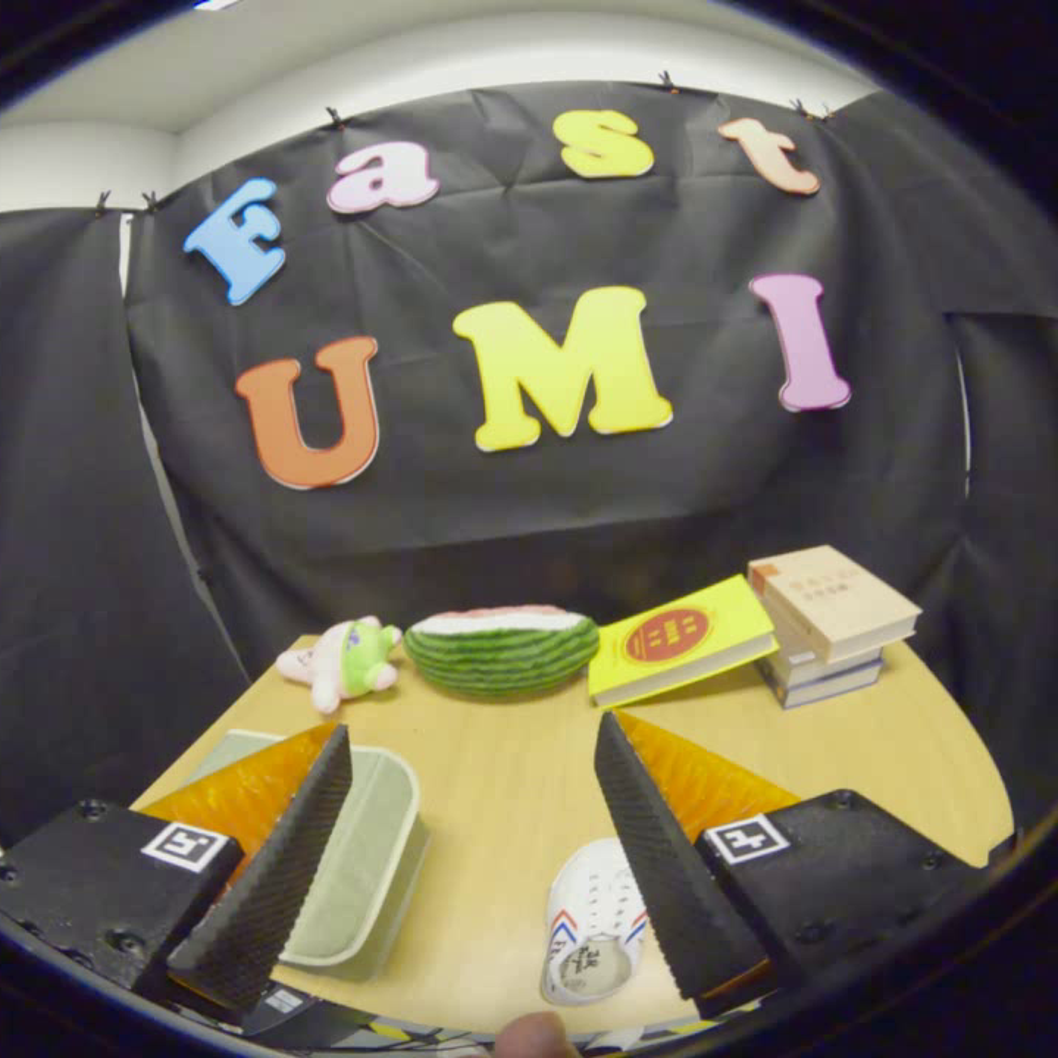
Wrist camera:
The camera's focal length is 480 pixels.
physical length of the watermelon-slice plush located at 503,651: 28.3 centimeters
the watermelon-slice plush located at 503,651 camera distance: 66.0 centimeters
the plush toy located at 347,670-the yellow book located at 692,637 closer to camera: the yellow book
